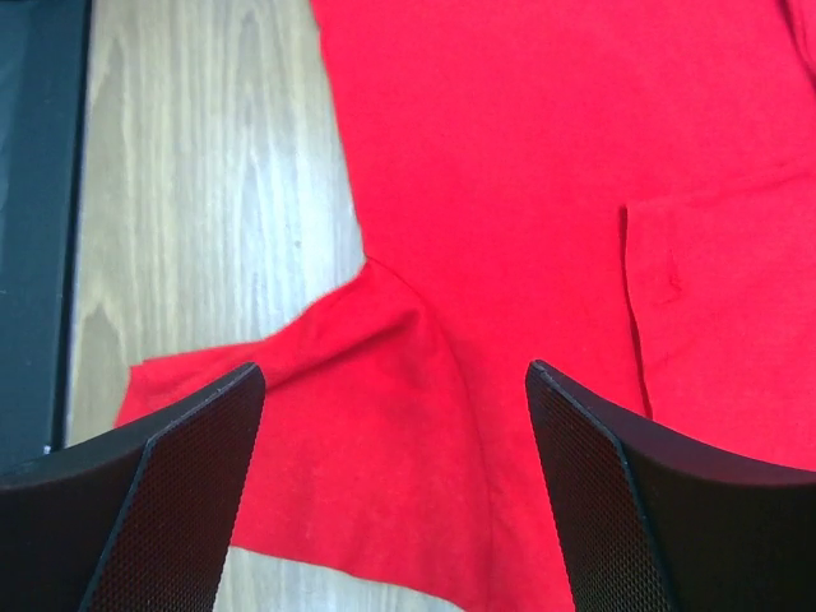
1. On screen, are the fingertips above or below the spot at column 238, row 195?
below
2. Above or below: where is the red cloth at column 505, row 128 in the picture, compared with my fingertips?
above
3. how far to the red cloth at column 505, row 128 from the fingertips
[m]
0.213
